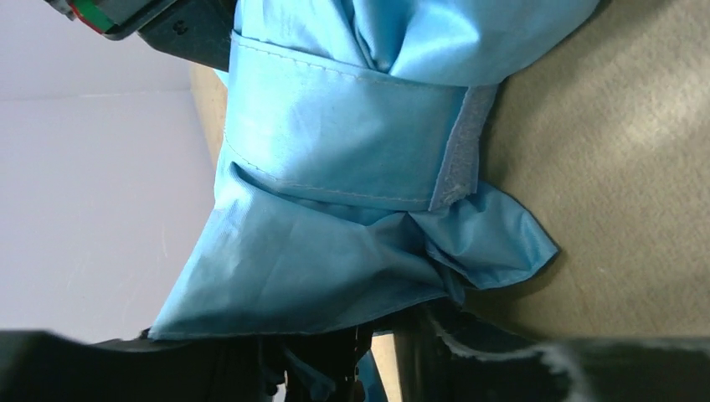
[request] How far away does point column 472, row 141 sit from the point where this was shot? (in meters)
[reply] 0.092 m
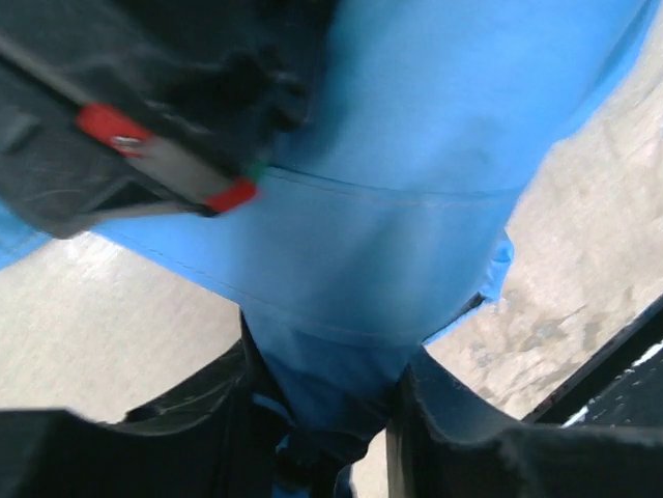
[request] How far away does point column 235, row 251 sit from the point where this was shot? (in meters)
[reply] 0.092 m
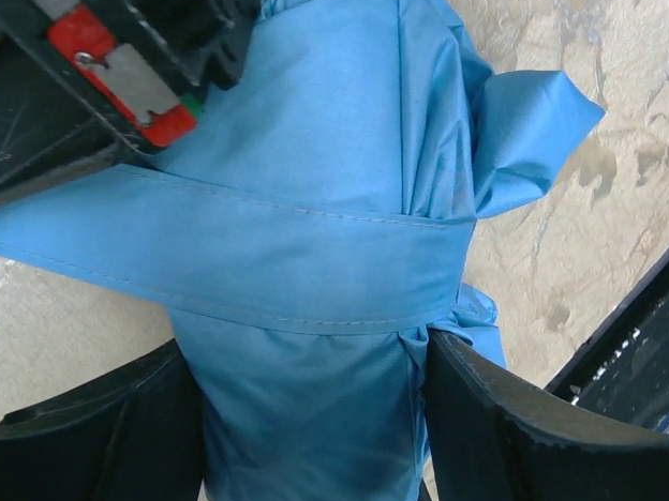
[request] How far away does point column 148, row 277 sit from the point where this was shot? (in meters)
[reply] 0.106 m
